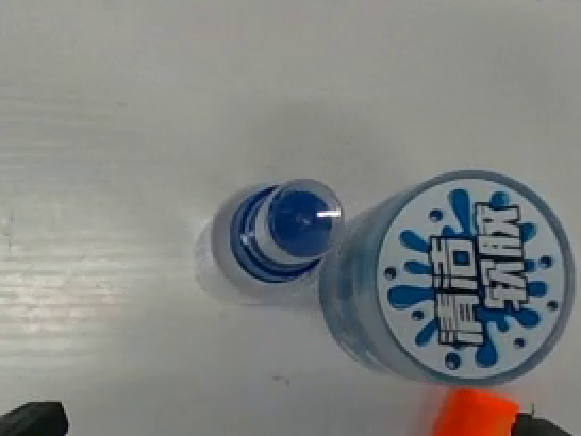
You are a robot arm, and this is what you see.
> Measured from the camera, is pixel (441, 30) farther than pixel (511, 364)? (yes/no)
Yes.
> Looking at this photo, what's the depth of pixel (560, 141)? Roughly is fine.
33 centimeters.
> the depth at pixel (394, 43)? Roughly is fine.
32 centimeters.
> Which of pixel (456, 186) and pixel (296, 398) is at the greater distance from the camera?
Pixel (296, 398).
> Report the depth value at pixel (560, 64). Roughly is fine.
33 centimeters.
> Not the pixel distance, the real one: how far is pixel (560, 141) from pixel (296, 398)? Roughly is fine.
14 centimeters.
